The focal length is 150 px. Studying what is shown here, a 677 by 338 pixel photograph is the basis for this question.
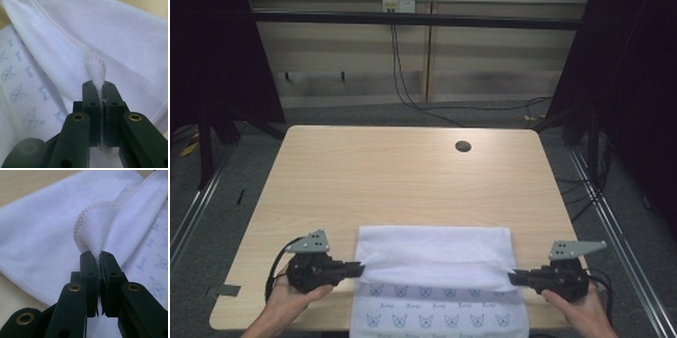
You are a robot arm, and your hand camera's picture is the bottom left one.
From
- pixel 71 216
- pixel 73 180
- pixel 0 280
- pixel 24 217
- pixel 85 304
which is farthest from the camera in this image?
pixel 73 180

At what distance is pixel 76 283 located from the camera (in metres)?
0.074

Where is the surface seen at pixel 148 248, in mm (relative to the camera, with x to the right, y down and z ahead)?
(104, -8, 245)

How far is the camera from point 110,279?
0.078 metres

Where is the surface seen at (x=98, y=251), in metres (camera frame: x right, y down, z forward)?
(0.011, -0.002, 0.119)

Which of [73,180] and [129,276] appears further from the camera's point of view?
[73,180]

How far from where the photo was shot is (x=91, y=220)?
13.8 cm

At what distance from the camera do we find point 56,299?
14.7 cm

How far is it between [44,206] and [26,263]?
95 millimetres

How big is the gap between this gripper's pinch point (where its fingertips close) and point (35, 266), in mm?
83

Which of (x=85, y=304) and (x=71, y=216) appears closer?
(x=85, y=304)

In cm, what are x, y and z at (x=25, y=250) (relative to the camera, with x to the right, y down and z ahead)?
(-6.7, -0.4, 17.2)

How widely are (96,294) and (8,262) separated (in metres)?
0.115

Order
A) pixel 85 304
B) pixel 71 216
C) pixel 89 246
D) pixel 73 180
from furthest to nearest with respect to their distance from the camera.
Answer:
pixel 73 180, pixel 71 216, pixel 89 246, pixel 85 304

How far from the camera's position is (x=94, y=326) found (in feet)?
0.482

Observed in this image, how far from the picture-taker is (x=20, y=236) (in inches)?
7.02

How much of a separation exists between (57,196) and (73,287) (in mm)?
199

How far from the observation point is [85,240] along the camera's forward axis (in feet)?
0.430

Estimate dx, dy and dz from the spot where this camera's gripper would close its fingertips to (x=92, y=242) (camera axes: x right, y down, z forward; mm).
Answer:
(-1, -16, 12)

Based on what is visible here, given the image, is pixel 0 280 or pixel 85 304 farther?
pixel 0 280

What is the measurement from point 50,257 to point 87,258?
0.092 m

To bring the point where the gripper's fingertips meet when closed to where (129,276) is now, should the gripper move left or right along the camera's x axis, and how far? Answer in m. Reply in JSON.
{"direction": "right", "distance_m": 0.051}

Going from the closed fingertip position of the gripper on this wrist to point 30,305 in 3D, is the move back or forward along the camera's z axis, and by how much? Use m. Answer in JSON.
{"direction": "forward", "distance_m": 0.031}

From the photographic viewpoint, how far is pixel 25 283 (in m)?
0.150

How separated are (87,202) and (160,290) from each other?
17.8 cm

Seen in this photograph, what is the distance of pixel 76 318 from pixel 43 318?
0.015 m

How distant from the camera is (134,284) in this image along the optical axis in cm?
7.5
